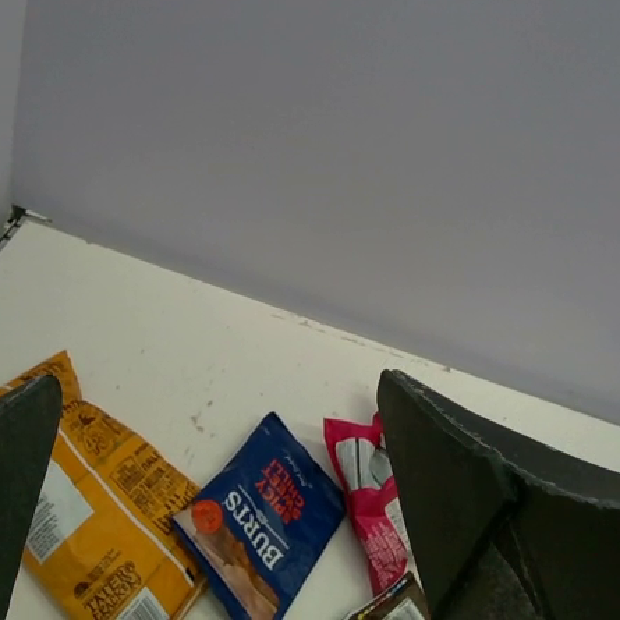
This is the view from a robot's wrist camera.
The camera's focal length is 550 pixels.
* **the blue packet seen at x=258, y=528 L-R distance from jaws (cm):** right: 1.7
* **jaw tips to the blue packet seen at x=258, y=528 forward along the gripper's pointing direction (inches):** 3.6
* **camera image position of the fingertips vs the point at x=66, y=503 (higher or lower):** higher
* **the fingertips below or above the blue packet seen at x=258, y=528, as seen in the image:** above
